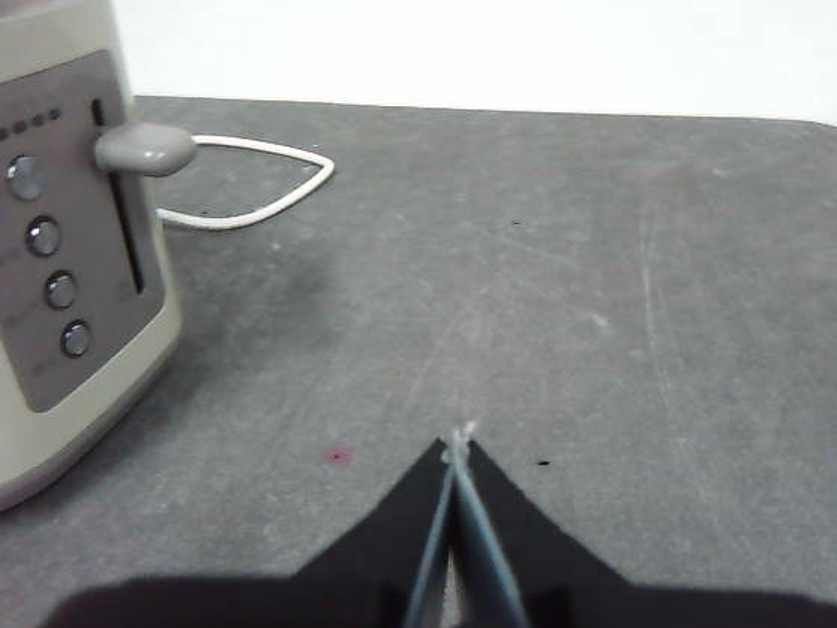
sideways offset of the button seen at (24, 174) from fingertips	Left by 14 cm.
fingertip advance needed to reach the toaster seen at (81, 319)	12 cm.
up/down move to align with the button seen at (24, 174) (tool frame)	Up by 4 cm.
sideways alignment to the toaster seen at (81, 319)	Left by 14 cm.
